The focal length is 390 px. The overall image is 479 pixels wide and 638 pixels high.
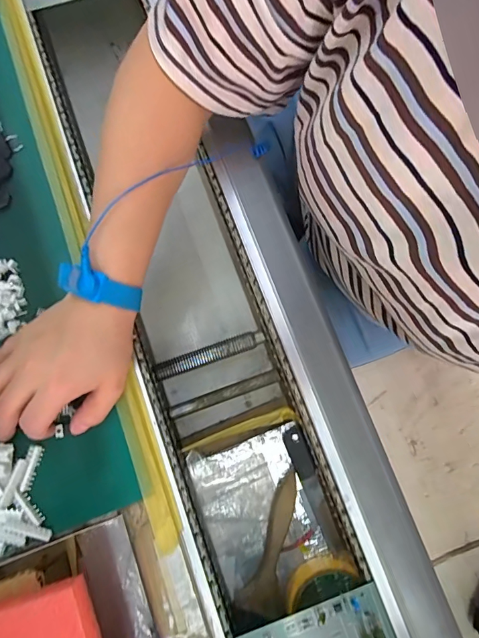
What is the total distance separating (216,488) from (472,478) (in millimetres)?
376

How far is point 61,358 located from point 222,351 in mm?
176

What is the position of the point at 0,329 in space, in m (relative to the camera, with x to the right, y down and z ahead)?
(-0.207, 0.009, 0.335)

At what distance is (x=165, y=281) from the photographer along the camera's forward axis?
473 mm

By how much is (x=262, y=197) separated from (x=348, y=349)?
0.762ft

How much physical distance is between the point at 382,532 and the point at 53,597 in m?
0.257

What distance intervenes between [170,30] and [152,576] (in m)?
0.404

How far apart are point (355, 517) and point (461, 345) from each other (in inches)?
6.57

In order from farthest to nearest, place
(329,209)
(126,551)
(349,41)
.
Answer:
(126,551) → (329,209) → (349,41)

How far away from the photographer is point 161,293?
0.471m

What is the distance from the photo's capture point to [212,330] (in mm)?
468

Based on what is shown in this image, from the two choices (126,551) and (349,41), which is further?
(126,551)

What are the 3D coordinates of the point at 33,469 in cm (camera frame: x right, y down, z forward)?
(-16.8, 12.2, 31.3)

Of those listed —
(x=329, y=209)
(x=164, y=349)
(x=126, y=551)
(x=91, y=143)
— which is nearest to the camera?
(x=329, y=209)

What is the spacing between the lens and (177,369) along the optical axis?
41.4 cm

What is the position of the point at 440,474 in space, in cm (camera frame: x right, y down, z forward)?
(27.6, 21.5, 54.6)

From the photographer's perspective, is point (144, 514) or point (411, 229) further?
point (144, 514)

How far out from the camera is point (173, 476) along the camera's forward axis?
325 millimetres

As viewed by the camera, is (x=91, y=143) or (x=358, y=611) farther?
(x=91, y=143)

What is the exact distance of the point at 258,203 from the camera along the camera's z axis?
1.467ft

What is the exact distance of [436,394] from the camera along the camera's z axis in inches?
22.25

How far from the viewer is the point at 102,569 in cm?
37.2

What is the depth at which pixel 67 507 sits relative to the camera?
312 mm
